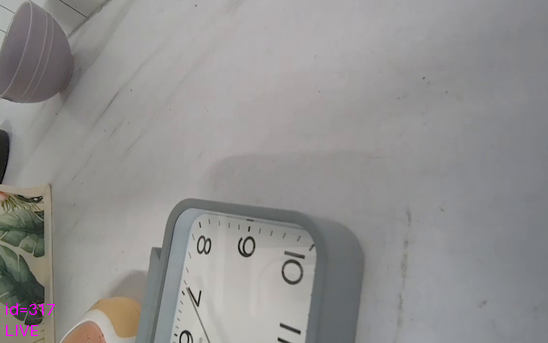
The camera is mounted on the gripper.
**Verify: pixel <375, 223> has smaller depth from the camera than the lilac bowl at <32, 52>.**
yes

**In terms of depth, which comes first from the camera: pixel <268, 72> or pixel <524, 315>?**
pixel <524, 315>

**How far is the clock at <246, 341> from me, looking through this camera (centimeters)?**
15.0

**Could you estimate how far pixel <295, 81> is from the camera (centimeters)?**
20.5

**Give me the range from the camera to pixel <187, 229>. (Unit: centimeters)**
18.3

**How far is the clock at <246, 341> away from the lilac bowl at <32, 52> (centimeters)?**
37.0

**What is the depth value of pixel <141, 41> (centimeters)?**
31.3

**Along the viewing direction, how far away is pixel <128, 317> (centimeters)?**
19.8

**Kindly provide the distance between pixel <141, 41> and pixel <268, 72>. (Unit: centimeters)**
17.1

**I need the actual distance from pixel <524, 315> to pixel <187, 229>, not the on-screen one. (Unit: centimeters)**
15.0

